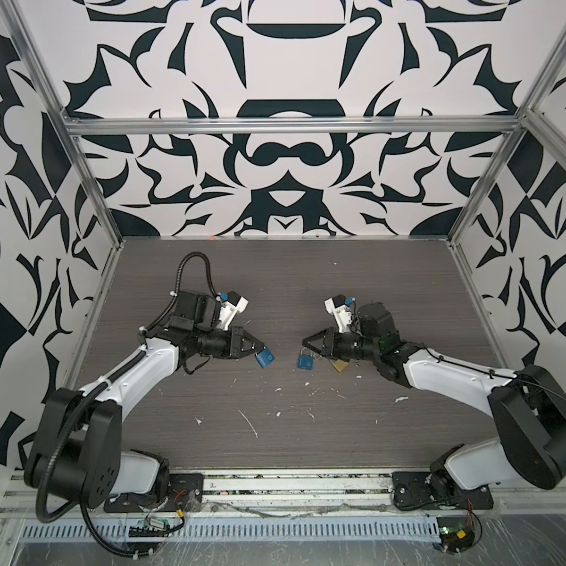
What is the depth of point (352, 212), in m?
1.213
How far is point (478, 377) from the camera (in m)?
0.521
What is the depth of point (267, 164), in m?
1.072
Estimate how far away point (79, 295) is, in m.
1.053
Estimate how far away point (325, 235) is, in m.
1.287
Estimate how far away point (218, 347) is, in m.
0.746
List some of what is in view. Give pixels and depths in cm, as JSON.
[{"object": "white slotted cable duct", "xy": [295, 529], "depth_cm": 71.9}]
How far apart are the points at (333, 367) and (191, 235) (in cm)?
68.2
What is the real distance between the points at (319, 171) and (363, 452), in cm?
77.4
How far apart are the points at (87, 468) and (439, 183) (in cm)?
115.7
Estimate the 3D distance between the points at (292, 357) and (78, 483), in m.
0.608
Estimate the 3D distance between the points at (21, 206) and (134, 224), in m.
0.430
